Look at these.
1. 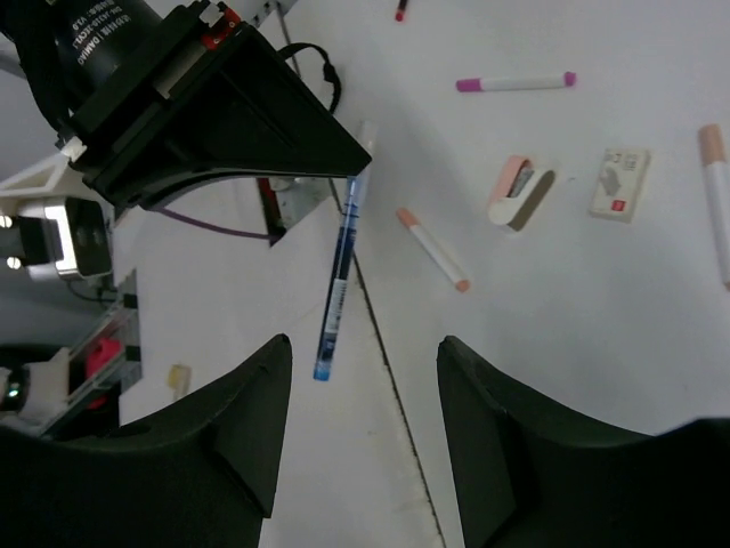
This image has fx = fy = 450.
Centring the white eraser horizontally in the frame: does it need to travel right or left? Left
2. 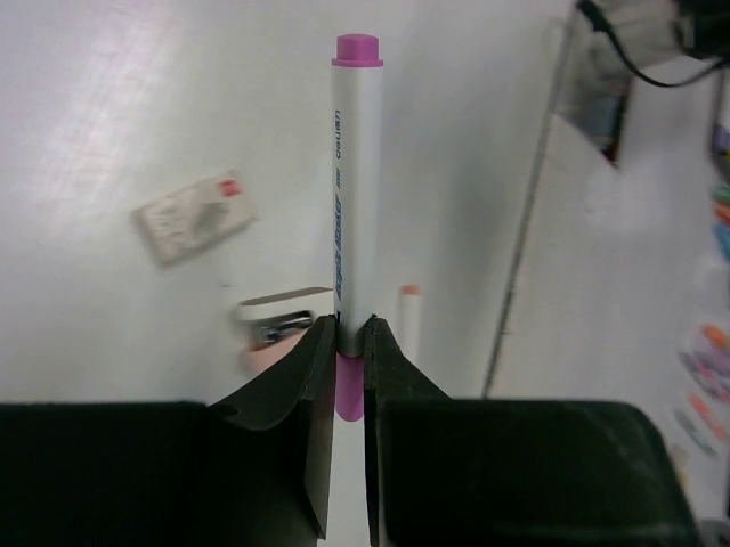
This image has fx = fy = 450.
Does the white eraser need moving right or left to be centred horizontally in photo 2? Right
